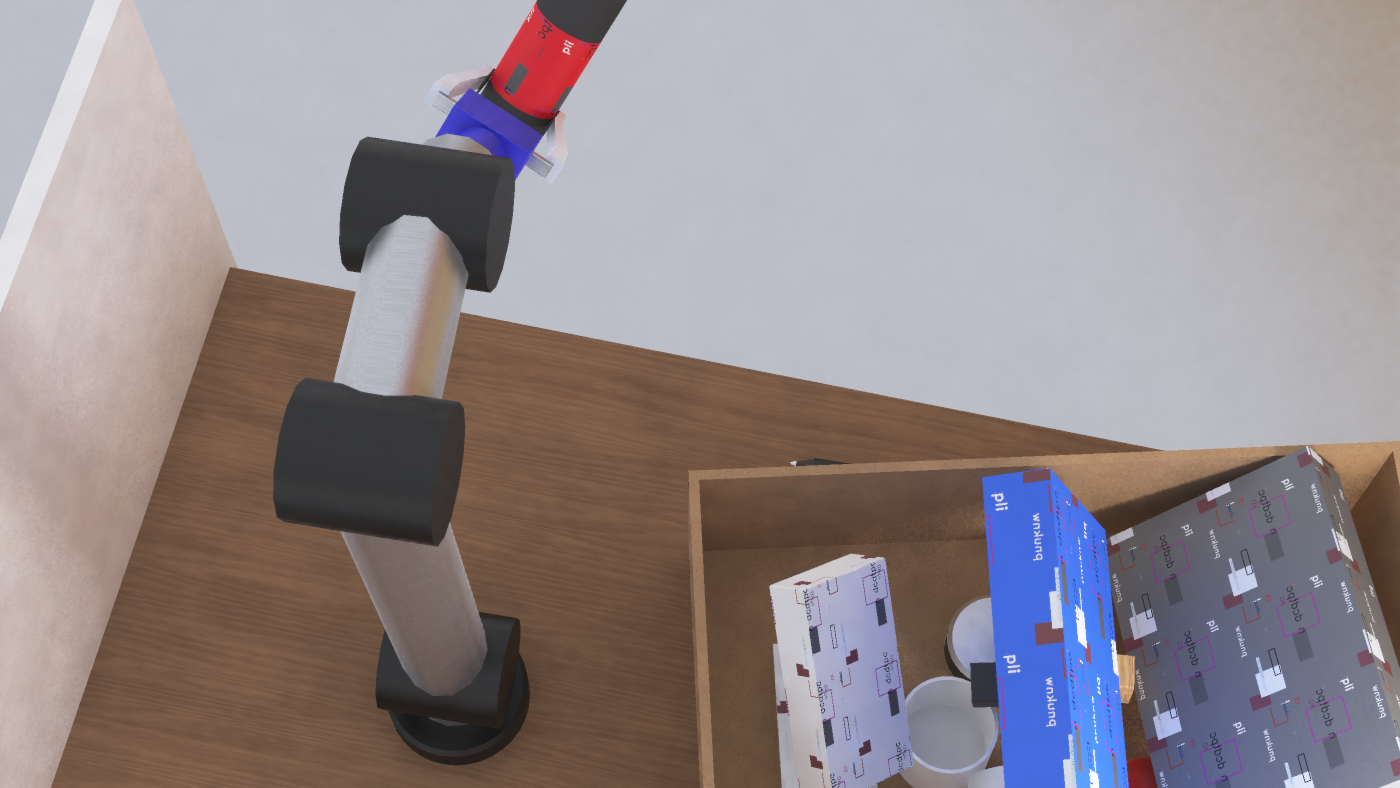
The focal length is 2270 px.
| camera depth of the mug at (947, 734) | 1.95 meters. |
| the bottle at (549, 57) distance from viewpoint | 1.78 meters. |
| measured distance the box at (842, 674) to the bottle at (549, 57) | 0.54 meters. |
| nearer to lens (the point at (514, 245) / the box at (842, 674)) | The box at (842, 674). |
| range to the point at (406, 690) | 1.86 meters. |
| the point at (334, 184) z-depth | 3.03 meters. |
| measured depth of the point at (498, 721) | 1.88 meters. |
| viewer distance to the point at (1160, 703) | 1.87 meters. |
